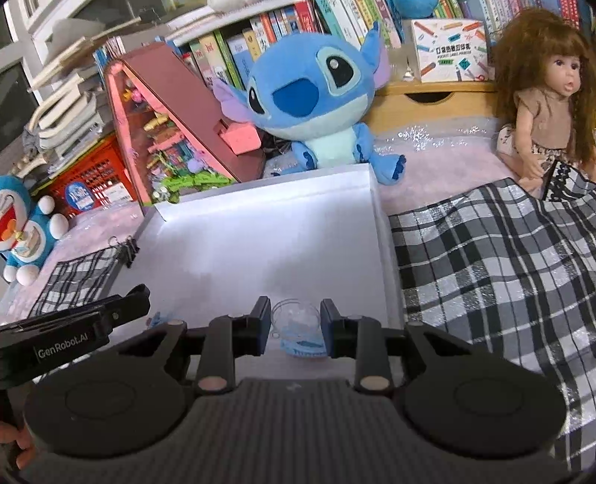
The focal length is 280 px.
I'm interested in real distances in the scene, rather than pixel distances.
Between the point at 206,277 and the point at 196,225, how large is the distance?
95mm

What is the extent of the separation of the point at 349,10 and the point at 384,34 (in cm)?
6.4

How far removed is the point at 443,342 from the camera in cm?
7.1

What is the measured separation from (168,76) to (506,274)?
0.41 meters

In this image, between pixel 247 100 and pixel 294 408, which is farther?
pixel 247 100

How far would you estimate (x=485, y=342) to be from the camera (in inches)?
5.94

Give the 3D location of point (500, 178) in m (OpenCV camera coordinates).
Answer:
(0.254, -0.073, 0.268)

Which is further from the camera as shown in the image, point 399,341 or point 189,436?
point 399,341

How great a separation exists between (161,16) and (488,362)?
801 millimetres

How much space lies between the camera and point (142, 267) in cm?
30.7

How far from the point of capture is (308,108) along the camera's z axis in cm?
25.0

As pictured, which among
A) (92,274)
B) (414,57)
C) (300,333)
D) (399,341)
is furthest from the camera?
(92,274)

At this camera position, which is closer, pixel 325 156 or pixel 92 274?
pixel 325 156

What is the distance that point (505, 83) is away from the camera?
0.788 feet

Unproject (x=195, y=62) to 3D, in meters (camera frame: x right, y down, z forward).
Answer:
(-0.154, -0.270, 0.348)

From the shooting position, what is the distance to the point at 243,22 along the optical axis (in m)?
0.31

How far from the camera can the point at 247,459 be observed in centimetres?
3.5

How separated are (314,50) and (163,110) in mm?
174

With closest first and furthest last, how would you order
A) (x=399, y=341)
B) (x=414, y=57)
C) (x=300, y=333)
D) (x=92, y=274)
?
(x=399, y=341) < (x=300, y=333) < (x=414, y=57) < (x=92, y=274)

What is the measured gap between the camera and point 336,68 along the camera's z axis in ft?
0.75

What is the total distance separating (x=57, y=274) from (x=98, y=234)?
119 millimetres

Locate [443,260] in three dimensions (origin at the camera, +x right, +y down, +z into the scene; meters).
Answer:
(0.125, 0.019, 0.211)

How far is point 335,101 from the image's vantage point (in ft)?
0.81
